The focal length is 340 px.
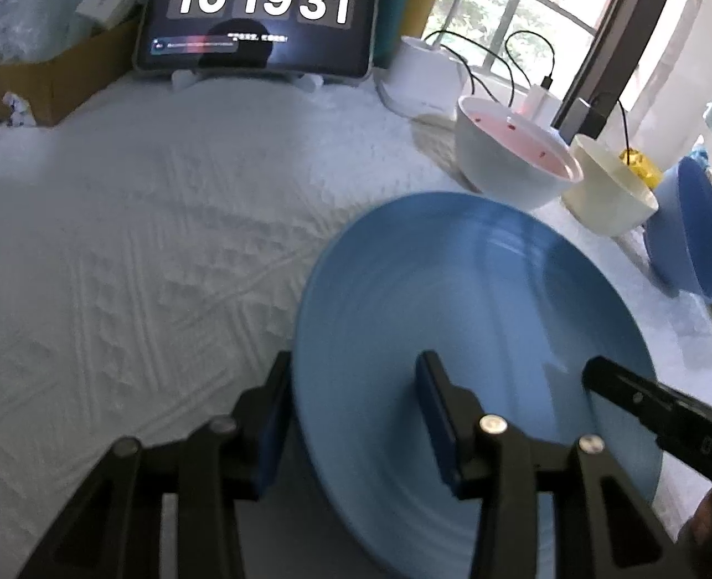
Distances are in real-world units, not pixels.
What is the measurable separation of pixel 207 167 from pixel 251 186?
0.116ft

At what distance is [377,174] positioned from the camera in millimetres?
233

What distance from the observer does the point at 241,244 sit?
0.166 meters

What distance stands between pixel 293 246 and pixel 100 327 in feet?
0.347

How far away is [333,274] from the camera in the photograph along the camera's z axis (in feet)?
0.411

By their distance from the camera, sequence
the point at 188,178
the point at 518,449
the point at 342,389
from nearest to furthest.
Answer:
the point at 518,449 < the point at 342,389 < the point at 188,178

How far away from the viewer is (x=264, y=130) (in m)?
0.233

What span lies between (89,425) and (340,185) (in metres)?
0.195

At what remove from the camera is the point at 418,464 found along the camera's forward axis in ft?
0.362

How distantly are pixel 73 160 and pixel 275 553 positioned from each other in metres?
0.265

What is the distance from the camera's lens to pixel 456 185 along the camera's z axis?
25.5 centimetres

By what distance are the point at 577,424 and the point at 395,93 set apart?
34.7 cm

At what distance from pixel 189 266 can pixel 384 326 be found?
0.097 m

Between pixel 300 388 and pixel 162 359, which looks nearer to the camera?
pixel 300 388

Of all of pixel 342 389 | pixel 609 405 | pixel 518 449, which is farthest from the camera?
pixel 609 405

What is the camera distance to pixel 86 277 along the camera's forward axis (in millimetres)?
129

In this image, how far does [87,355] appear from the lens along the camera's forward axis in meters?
0.110

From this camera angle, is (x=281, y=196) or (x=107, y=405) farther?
(x=281, y=196)

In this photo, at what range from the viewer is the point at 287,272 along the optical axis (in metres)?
0.164

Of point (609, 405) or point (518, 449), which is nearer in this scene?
point (518, 449)

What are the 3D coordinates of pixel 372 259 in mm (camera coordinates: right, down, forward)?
(7, -13, 145)

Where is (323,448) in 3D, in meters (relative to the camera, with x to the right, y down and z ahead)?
(-0.009, 0.045, 0.089)

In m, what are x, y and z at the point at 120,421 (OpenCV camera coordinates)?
(-0.091, 0.052, 0.101)
